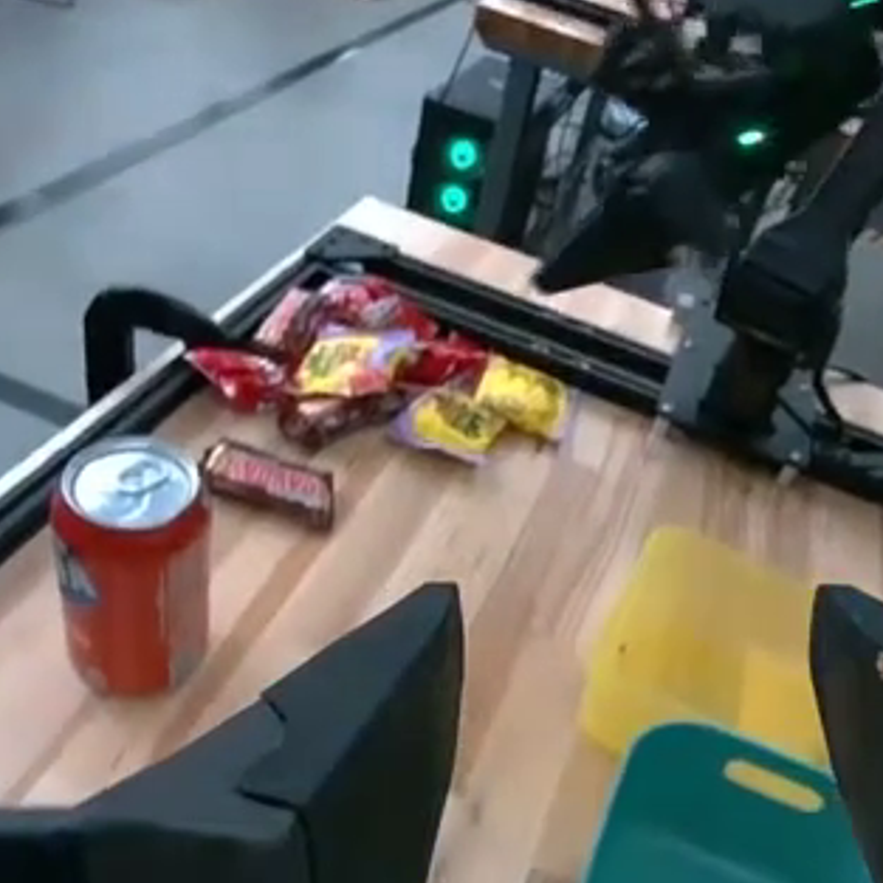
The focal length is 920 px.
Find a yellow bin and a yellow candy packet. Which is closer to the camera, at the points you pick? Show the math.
Yellow bin: pixel (701, 650), depth ~ 56.7 cm
Yellow candy packet: pixel (523, 396), depth ~ 70.1 cm
Depths: 56.7 < 70.1
Closer to the camera: yellow bin
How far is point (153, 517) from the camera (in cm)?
38.4
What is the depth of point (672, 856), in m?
0.452
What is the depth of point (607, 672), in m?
0.492
